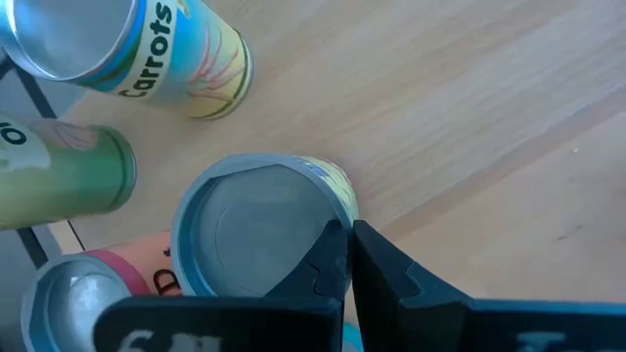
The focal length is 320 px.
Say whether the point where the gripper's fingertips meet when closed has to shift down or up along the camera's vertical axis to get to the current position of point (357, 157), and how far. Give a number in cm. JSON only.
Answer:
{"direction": "up", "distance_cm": 3.2}

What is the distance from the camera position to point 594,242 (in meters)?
0.295

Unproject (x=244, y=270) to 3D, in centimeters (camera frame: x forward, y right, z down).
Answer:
(12.0, -2.7, 3.4)

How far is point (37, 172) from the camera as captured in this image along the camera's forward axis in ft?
0.555

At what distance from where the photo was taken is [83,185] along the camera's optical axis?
0.646ft

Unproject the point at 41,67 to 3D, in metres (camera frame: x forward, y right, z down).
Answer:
(0.126, -0.110, -0.045)

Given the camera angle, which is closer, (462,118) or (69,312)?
(69,312)

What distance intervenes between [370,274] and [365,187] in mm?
121

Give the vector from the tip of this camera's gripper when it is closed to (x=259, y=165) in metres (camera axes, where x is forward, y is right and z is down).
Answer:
(0.001, -0.030, -0.024)

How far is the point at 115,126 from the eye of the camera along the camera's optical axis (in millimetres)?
233

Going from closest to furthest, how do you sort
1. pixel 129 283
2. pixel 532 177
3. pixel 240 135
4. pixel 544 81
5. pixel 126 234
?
1. pixel 129 283
2. pixel 544 81
3. pixel 240 135
4. pixel 126 234
5. pixel 532 177

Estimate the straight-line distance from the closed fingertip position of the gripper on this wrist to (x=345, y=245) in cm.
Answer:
2.6

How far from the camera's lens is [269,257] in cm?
11.8

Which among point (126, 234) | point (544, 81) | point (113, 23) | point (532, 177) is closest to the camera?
point (113, 23)

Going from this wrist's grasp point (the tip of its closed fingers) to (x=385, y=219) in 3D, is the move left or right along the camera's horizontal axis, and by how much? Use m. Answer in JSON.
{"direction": "right", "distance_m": 0.032}

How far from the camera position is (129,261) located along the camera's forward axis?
0.150 meters

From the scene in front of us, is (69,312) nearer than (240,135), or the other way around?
(69,312)

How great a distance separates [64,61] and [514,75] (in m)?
0.216

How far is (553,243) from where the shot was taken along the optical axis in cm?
30.2

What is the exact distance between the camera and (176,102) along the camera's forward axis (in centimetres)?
17.0

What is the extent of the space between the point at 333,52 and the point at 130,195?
177 millimetres

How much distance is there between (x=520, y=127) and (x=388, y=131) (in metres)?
0.072

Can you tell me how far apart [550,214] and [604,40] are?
0.190 meters

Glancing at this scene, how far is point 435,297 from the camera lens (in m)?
0.058

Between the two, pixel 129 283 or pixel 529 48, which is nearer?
pixel 129 283

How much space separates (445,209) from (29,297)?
12.59 inches

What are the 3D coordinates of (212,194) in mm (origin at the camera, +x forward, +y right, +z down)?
(118, -38, 5)
